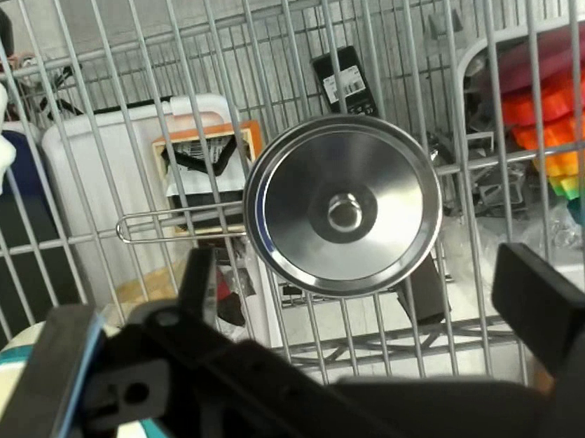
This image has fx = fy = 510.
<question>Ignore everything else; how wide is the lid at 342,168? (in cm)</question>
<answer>10.8 centimeters</answer>
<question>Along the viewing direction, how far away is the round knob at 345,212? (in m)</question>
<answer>0.281 meters</answer>
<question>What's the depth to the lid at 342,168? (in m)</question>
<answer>0.277 meters</answer>
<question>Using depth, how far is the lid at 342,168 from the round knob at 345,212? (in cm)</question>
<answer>2.4 centimeters</answer>
